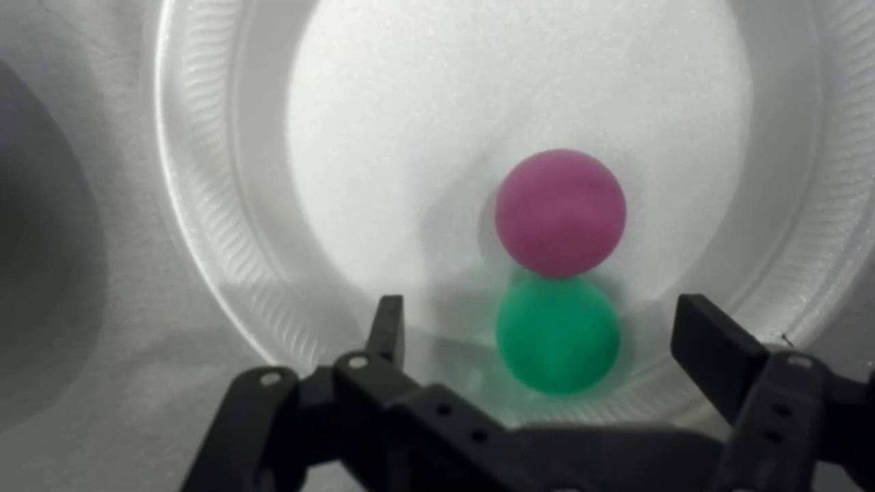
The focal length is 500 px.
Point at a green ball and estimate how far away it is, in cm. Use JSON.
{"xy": [557, 326], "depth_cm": 16.0}
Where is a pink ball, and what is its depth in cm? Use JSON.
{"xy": [560, 206], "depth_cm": 14.0}
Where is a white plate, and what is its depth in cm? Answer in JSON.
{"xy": [351, 113], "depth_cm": 17.2}
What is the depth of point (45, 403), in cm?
21.3
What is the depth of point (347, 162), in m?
0.177
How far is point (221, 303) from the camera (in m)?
0.174
